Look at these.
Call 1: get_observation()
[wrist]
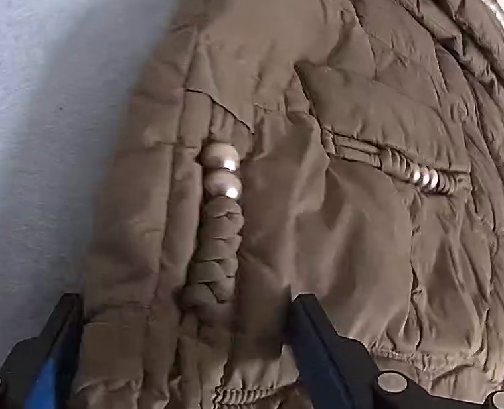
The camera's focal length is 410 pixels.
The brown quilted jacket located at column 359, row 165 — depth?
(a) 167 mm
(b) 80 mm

(a) 167 mm

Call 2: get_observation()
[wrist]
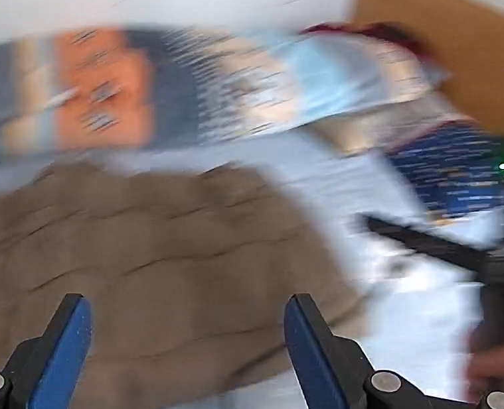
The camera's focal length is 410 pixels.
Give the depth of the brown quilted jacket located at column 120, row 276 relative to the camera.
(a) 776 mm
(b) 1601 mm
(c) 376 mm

(c) 376 mm

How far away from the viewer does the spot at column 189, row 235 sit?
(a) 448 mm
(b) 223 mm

(a) 448 mm

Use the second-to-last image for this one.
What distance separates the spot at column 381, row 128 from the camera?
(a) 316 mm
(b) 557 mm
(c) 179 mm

(c) 179 mm

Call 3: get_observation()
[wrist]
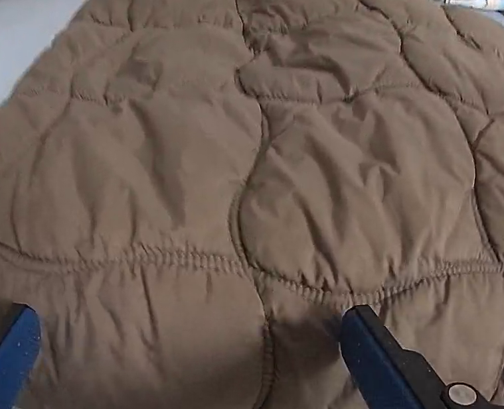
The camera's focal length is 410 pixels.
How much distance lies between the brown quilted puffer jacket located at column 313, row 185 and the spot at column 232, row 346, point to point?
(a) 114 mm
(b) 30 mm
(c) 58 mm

(c) 58 mm

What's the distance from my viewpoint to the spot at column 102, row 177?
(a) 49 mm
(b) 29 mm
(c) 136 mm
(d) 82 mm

(c) 136 mm

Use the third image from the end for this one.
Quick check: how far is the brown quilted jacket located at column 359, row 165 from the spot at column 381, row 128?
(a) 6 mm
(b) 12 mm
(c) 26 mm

(c) 26 mm

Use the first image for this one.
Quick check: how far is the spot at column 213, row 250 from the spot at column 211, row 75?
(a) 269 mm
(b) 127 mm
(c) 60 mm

(c) 60 mm

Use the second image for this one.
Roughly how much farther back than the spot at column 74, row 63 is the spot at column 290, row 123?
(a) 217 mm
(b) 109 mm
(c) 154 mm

(c) 154 mm

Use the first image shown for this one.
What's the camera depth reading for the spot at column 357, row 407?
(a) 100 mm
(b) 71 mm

(b) 71 mm

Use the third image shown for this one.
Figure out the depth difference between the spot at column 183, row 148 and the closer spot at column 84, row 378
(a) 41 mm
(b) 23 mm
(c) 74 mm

(a) 41 mm

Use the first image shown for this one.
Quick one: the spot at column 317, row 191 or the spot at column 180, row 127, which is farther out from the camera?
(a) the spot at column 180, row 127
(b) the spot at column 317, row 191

(b) the spot at column 317, row 191

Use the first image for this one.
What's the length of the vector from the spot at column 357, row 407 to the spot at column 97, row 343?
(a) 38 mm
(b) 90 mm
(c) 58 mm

(c) 58 mm

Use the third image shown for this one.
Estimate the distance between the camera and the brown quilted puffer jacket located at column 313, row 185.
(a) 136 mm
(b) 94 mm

(a) 136 mm

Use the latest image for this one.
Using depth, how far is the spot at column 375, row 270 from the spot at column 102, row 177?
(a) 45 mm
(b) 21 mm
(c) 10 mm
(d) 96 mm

(d) 96 mm

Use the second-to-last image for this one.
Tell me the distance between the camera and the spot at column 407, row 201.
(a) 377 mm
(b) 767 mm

(b) 767 mm

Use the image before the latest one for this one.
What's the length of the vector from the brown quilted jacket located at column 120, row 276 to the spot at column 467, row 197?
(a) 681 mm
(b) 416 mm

(a) 681 mm

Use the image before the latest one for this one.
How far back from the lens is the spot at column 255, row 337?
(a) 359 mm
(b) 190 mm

(a) 359 mm

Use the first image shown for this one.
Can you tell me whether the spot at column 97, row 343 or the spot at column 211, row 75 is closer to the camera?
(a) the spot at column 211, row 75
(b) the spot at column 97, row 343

(b) the spot at column 97, row 343

